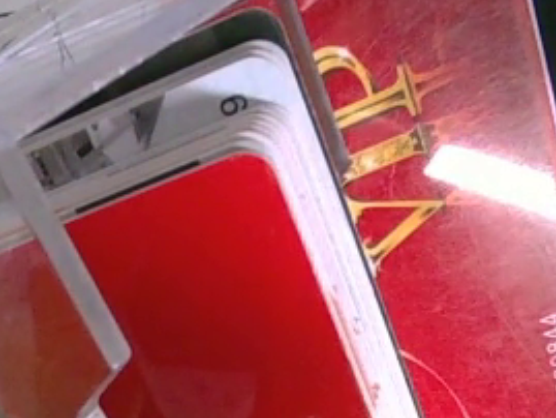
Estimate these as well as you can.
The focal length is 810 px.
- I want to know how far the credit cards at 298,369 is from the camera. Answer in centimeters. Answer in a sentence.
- From the viewpoint of this photo, the credit cards at 298,369 is 8.4cm away.
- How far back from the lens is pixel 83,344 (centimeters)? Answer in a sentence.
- Pixel 83,344 is at a depth of 7.5cm.
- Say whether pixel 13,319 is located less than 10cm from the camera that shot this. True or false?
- True
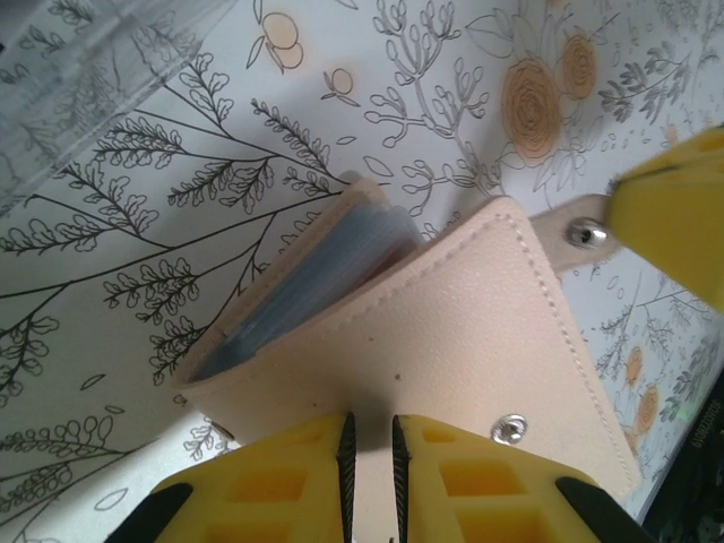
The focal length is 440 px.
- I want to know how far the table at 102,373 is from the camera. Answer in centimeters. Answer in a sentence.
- From the viewpoint of this photo, the table at 102,373 is 9.3cm away.
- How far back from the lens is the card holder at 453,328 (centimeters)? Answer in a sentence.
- The card holder at 453,328 is at a depth of 8.8cm.
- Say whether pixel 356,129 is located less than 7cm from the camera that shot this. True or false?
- False
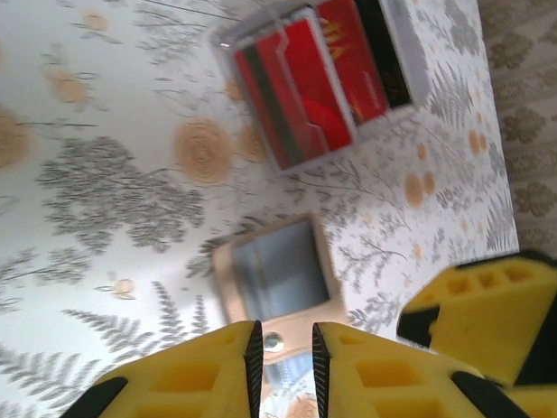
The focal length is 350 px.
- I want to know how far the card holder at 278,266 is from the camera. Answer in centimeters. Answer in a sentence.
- From the viewpoint of this photo, the card holder at 278,266 is 21.6cm away.
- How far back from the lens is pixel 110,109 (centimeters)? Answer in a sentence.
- Pixel 110,109 is at a depth of 18.7cm.
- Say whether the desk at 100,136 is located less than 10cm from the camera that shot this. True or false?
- False
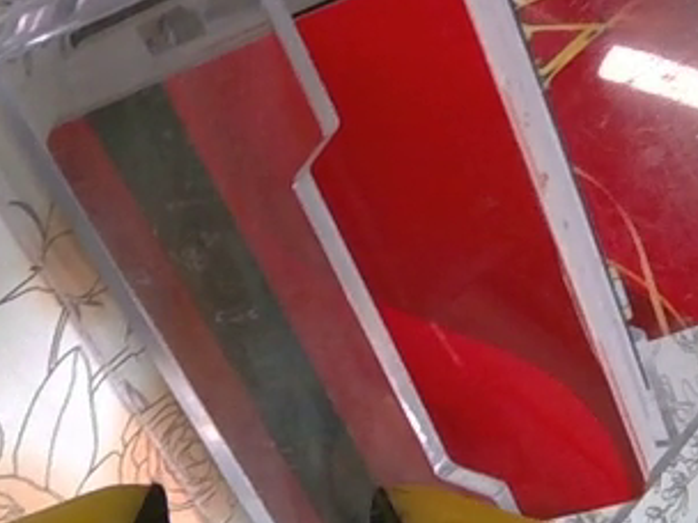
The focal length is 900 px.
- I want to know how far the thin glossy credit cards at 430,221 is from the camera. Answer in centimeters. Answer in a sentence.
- From the viewpoint of this photo, the thin glossy credit cards at 430,221 is 11.5cm away.
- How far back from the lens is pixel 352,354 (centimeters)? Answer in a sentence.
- Pixel 352,354 is at a depth of 12.4cm.
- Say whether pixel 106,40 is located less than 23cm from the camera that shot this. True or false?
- True
